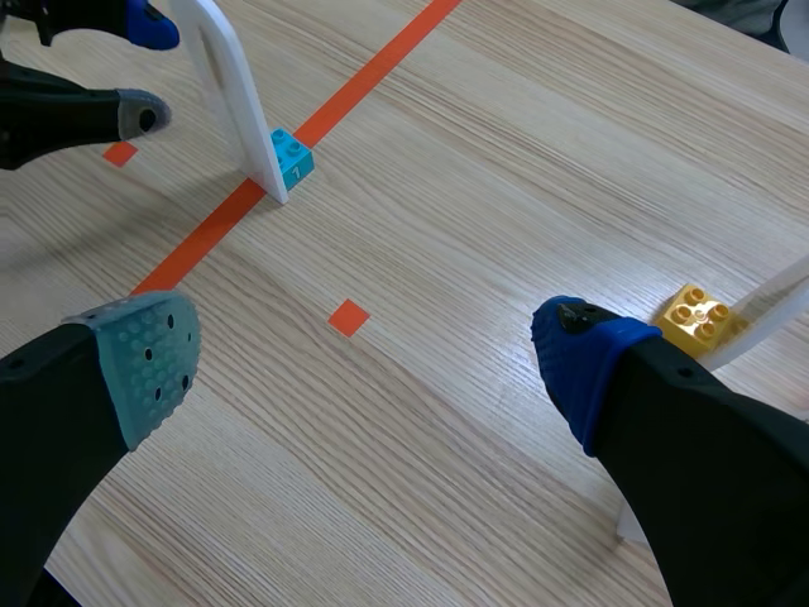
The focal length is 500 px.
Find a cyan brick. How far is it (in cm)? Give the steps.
Pixel: (292, 159)
Edge pixels: (287, 132), (301, 180)
Size in pixels = sqrt((301 - 287)^2 + (180 - 132)^2) = 50 px
Physical size: about 3.4 cm
Depth = focal length * physical size / size in pixels = 500 * 3.4 / 50 = 34.0 cm
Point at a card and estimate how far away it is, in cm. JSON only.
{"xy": [228, 90], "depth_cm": 26.6}
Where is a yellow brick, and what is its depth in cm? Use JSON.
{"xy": [699, 316], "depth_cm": 29.9}
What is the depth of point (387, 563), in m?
0.266
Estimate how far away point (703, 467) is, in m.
0.072
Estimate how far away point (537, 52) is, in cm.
40.5
